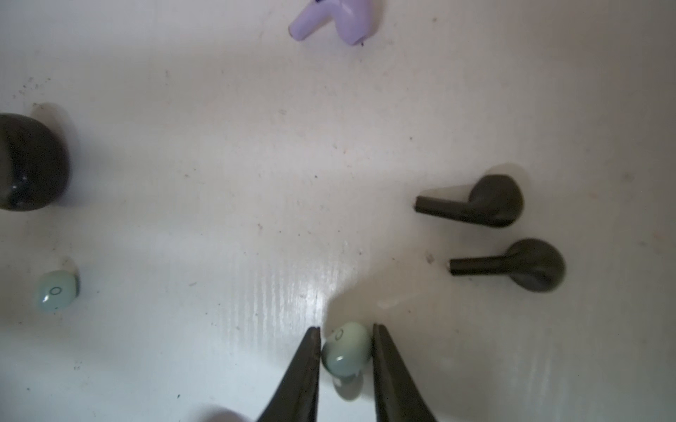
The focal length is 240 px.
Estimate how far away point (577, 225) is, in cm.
7.8
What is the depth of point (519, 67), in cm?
7.8
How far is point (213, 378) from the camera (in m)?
0.118
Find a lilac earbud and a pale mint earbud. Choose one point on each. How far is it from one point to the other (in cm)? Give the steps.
Lilac earbud: pixel (353, 15), depth ≈ 8.1 cm
Pale mint earbud: pixel (346, 352), depth ≈ 8.6 cm
Gap in the image plane ≈ 11.1 cm
Depth gap = 8.6 − 8.1 = 0.5 cm
Distance = √(gap in the image plane² + depth gap²) = √(11.1² + 0.5²) = 11.1 cm
